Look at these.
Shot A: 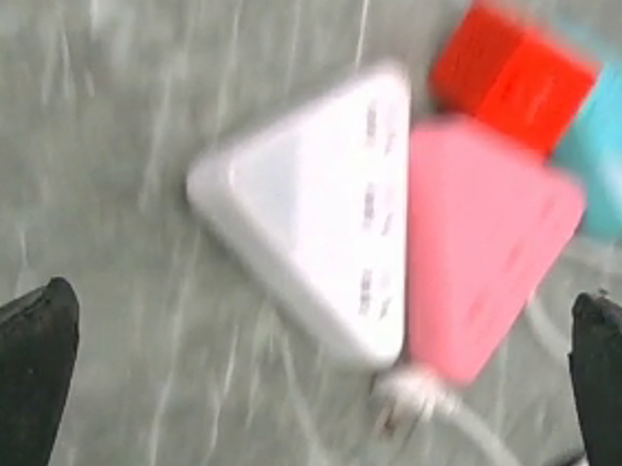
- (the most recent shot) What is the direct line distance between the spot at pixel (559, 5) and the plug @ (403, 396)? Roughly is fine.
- 30 centimetres
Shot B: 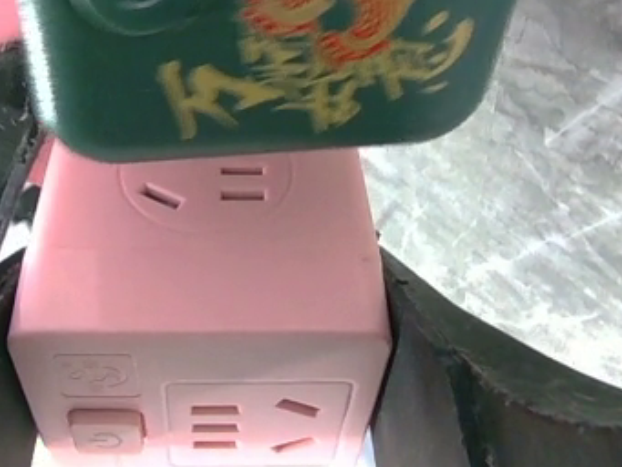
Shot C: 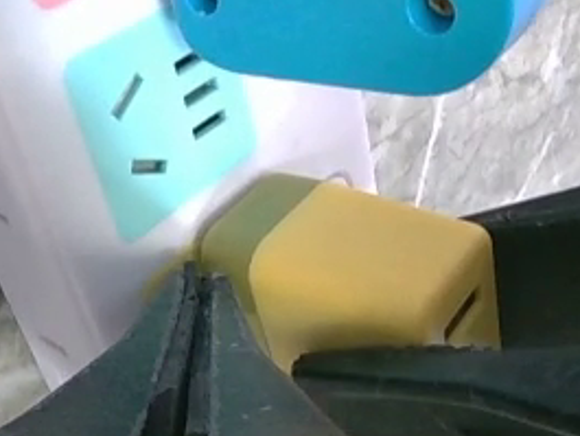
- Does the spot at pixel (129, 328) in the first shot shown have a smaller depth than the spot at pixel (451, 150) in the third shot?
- No
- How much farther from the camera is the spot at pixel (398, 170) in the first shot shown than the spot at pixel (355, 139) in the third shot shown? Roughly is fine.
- 26 centimetres
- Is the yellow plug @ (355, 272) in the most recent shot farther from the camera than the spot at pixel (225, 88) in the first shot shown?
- No
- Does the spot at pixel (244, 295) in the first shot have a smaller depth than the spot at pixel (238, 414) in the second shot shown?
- No
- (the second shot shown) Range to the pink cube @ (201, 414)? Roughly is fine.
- 12 centimetres
